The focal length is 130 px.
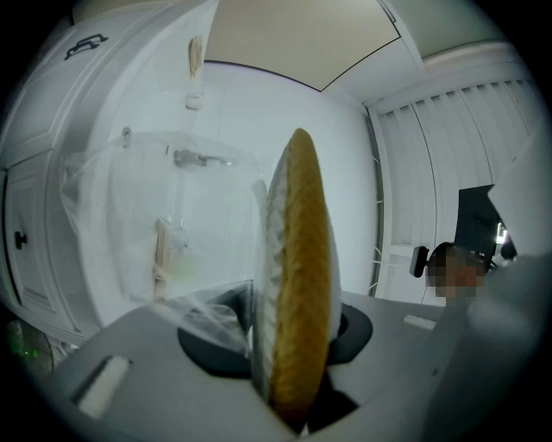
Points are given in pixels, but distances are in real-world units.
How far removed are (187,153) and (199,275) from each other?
52.4 cm

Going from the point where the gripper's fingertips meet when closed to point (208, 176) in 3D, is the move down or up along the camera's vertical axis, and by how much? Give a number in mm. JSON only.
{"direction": "up", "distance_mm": 248}

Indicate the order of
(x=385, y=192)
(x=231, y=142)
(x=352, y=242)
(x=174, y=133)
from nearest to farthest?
1. (x=174, y=133)
2. (x=231, y=142)
3. (x=352, y=242)
4. (x=385, y=192)

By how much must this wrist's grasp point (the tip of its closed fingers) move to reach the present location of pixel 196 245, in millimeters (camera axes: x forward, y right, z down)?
(406, -358, 63)

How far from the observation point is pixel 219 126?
0.542m

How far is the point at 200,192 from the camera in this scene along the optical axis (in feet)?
1.714

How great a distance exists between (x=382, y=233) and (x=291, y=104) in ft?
5.471

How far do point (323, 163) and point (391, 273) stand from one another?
1474 millimetres

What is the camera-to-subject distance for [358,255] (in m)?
1.158

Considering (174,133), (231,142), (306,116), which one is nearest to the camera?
(174,133)

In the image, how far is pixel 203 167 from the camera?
52.5 centimetres

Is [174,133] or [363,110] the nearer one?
[174,133]

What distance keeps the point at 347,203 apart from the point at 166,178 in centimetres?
121.2

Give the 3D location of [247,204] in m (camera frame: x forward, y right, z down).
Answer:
(0.631, -0.136, -0.075)

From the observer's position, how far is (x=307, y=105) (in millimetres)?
824

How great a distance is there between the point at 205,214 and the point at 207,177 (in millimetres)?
169

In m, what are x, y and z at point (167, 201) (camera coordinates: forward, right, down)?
(0.412, -0.413, -0.068)

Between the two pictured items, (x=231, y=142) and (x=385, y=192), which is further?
(x=385, y=192)

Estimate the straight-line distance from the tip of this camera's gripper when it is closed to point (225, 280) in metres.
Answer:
0.584

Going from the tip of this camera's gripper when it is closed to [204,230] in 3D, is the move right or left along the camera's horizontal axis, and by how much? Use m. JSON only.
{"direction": "left", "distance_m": 0.322}

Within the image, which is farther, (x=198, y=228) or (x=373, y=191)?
(x=373, y=191)

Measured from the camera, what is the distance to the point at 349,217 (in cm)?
105.5

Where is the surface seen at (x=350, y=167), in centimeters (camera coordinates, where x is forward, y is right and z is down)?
(106.9, 70.1, -48.9)

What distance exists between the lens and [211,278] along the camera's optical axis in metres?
0.546

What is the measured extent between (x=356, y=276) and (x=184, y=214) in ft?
5.067

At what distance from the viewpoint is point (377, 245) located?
4.537ft

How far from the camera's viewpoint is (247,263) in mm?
633
